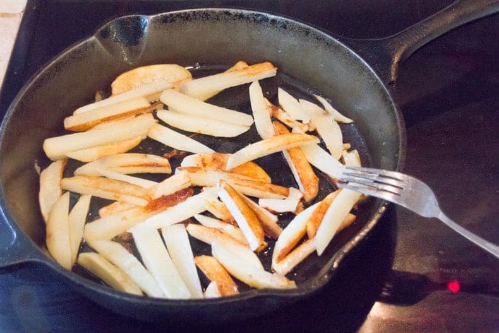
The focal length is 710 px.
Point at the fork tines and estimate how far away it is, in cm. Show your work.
Location: (371, 181)
Opposite edges: (340, 178), (403, 184)
Apparent size = sqrt((403 - 340)**2 + (184 - 178)**2) = 63 px
Physical size ~ 4.3 cm
Depth = focal length * physical size / apparent size = 710 * 4.3 / 63 = 48.5 cm
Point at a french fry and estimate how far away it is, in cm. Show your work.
Location: (98, 137)
Opposite edges: (44, 150), (154, 122)
Apparent size = sqrt((154 - 44)**2 + (150 - 122)**2) = 114 px
Physical size ~ 8.6 cm
Depth = focal length * physical size / apparent size = 710 * 8.6 / 114 = 53.6 cm
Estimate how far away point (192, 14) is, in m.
0.585
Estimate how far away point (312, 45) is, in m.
0.574
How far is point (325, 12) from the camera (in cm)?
66.5
